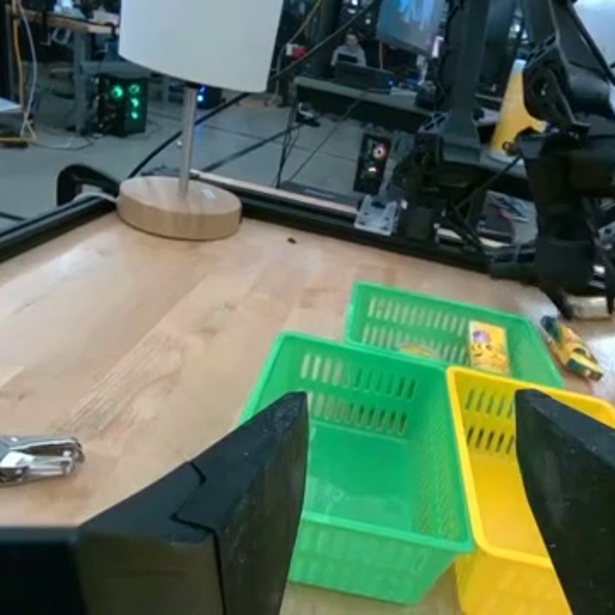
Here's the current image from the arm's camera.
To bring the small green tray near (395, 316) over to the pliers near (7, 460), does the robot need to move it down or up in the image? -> down
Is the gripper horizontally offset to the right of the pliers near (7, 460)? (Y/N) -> Y
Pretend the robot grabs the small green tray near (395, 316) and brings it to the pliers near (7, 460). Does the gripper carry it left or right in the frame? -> left
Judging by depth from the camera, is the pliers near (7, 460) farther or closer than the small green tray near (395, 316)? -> closer
